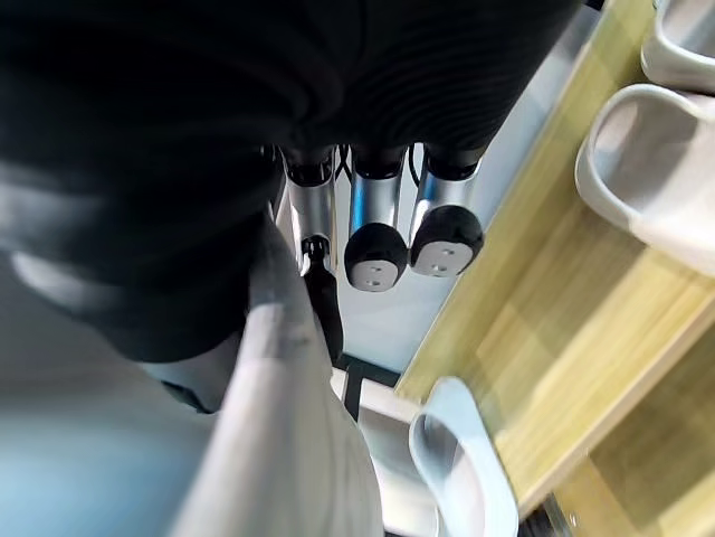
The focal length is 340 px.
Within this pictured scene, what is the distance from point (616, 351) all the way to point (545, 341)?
0.271 ft

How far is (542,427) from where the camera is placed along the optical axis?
29.6 cm

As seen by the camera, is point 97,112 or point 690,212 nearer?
point 97,112

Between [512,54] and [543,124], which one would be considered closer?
[512,54]

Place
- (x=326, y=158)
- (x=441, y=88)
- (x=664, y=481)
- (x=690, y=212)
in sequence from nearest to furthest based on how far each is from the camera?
(x=441, y=88), (x=326, y=158), (x=690, y=212), (x=664, y=481)

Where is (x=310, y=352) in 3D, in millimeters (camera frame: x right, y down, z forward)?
(-8, 15, 71)

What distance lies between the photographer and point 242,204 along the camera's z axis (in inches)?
2.29

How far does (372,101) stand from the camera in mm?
62

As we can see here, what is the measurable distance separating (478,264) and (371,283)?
372 mm

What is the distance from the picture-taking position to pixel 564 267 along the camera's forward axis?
1.128 ft

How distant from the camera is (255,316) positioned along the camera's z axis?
0.227 ft

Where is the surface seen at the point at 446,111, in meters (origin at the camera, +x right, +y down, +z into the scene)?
(0.019, -0.033, 0.066)

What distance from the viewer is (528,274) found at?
40.1 centimetres

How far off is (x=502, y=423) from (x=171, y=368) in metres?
0.37

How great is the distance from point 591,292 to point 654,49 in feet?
0.63

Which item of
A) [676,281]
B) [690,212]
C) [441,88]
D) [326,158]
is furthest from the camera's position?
[676,281]

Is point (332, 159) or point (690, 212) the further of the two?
point (690, 212)

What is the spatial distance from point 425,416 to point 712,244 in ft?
1.07

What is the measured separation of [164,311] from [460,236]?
0.266 ft

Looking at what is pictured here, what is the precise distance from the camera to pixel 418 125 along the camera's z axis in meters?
0.07

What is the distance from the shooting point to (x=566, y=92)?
1.167ft

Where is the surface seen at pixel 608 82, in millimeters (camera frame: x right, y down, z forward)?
(266, -202, 341)

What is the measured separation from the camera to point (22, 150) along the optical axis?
0.128 feet
